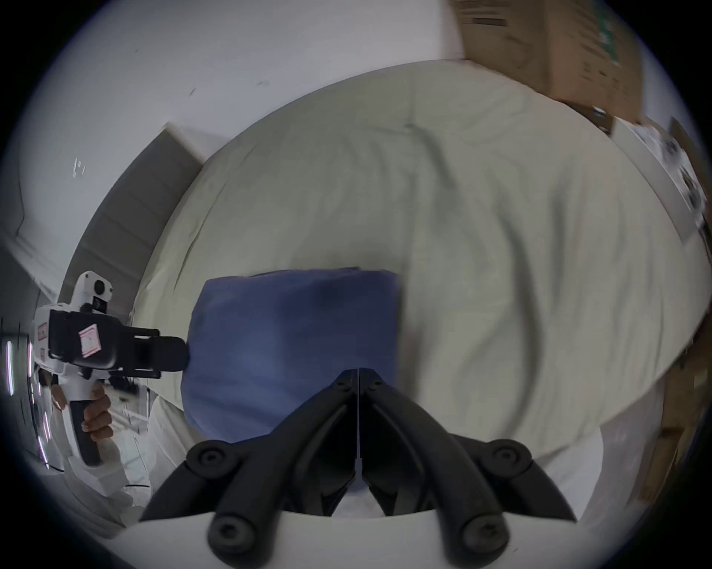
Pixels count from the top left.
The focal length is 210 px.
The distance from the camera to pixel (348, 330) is one hundred forty-nine millimetres.
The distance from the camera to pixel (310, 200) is two hundred seventy-two millimetres.
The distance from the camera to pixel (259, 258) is two hundred sixty millimetres.
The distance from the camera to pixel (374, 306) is one hundred fifty-four millimetres.
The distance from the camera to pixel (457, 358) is one hundred thirty-eight millimetres.
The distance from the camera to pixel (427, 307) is one hundred sixty millimetres.
